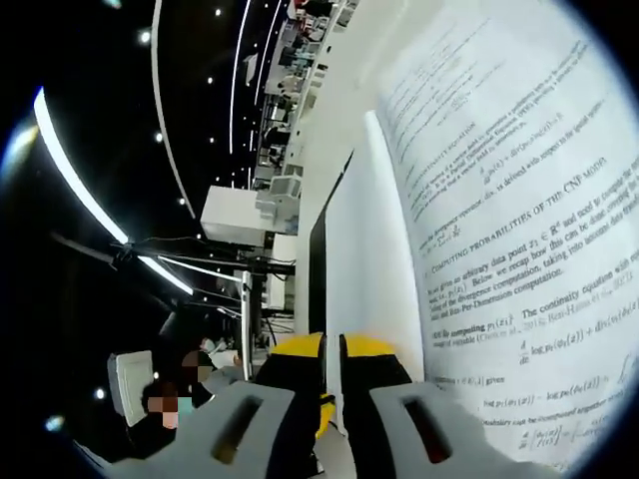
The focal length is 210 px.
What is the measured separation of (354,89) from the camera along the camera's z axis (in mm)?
270

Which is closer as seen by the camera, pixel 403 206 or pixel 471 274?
pixel 471 274

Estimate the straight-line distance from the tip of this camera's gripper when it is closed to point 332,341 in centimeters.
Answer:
10.5

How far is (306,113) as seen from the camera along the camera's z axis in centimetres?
224.0

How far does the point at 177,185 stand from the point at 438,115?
412.6 centimetres

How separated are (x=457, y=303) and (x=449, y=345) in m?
0.018

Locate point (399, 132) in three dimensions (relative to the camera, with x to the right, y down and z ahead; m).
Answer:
(0.049, -0.076, 0.123)

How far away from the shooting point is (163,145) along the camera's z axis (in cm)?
216.7

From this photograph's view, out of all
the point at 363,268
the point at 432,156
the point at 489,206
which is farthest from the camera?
the point at 363,268

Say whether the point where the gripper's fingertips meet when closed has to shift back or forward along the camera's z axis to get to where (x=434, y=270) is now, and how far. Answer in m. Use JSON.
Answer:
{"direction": "back", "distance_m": 0.040}

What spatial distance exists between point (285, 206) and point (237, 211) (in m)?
1.244

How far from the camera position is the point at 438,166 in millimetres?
88

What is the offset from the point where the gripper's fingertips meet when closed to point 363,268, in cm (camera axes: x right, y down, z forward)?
(2.4, -4.2, 3.9)

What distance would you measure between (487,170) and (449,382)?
3.37 inches

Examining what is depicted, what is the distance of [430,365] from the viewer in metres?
0.075

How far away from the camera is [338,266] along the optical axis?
0.231 m

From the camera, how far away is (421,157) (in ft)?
0.331

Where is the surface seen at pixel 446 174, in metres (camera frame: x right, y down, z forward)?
(0.055, -0.032, 0.083)

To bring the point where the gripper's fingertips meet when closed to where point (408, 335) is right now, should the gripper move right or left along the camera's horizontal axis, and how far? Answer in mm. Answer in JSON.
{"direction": "right", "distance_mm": 38}

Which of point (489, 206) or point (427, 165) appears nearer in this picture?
point (489, 206)

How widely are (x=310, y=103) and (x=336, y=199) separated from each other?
274.8 cm

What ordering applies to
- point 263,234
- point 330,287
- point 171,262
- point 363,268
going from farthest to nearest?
point 263,234
point 171,262
point 330,287
point 363,268

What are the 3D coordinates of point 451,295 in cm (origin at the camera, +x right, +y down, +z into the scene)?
(5.0, 2.1, 7.3)

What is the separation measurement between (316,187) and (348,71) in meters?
0.270

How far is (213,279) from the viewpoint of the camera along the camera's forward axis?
1.889 feet

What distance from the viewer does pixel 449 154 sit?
80 millimetres

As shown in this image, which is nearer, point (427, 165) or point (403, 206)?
point (427, 165)
